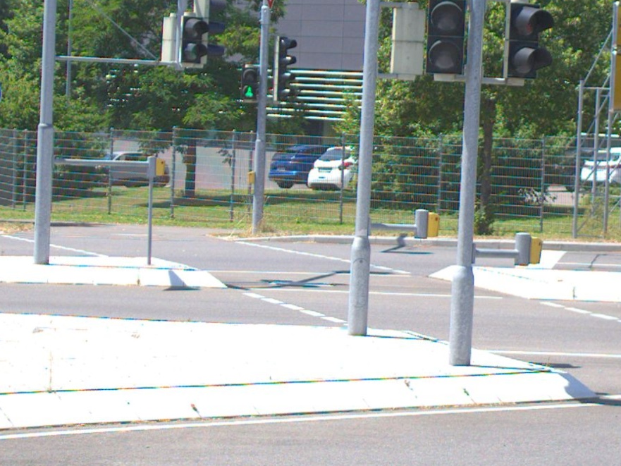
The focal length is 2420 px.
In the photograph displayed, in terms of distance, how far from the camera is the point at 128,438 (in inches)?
528

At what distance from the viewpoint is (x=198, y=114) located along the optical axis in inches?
2457

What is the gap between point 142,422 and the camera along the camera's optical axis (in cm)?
1416

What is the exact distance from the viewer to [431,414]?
1566cm

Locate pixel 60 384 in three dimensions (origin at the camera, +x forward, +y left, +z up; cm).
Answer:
(1469, 152, -92)

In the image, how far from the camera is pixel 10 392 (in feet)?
46.0

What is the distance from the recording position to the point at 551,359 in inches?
801

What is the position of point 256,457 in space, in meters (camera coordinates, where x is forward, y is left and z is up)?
(12.89, 0.29, -1.19)

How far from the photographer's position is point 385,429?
14581 millimetres

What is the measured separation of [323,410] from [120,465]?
319cm

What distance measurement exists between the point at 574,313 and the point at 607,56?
19119 millimetres

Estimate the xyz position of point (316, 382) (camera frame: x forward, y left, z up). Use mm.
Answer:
(15798, -42, -968)

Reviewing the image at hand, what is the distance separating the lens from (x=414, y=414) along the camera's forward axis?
15.6 m

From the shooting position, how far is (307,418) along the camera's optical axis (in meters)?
15.1
